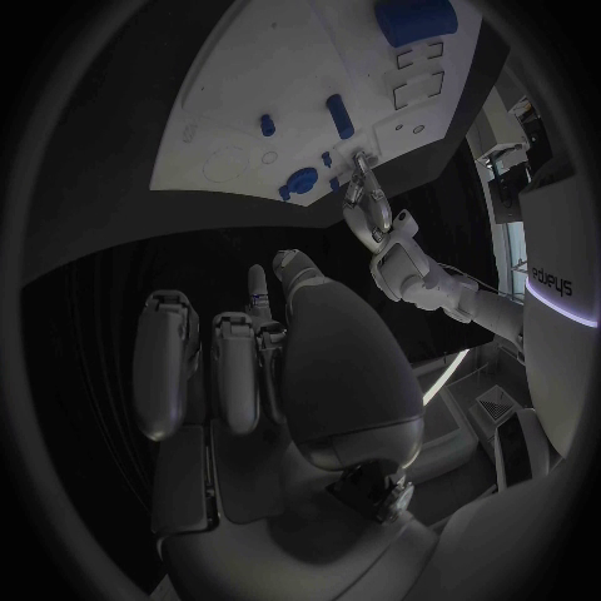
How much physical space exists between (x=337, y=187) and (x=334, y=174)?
0.086 ft

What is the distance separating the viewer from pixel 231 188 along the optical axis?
0.785ft

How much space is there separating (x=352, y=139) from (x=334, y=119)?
11.0 centimetres

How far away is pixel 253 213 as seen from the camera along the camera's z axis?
37.7 centimetres

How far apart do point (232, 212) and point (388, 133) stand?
0.32 m

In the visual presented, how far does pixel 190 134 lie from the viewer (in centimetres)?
11.6

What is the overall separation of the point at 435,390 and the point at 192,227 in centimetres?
174.3

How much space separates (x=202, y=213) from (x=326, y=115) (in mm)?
249

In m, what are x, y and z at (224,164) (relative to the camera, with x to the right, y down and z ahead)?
(-0.095, -0.142, 0.182)

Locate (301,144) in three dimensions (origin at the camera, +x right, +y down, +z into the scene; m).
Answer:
(0.006, -0.164, 0.185)

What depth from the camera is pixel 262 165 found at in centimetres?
22.0

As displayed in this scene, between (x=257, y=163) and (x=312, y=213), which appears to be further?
(x=312, y=213)

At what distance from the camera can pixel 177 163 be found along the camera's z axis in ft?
0.45

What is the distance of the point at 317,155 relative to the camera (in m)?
0.24

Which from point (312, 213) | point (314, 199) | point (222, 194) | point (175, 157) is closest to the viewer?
point (175, 157)

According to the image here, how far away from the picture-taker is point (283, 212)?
17.76 inches

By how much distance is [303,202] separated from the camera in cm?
42.3

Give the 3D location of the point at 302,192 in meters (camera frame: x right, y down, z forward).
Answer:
(0.011, -0.173, 0.312)

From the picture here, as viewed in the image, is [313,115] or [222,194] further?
[222,194]

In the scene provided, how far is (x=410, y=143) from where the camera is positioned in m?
0.24

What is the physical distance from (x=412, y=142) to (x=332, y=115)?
24.5cm

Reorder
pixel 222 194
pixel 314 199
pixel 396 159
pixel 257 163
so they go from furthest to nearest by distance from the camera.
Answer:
1. pixel 314 199
2. pixel 396 159
3. pixel 222 194
4. pixel 257 163

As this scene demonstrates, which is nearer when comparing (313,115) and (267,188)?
(313,115)
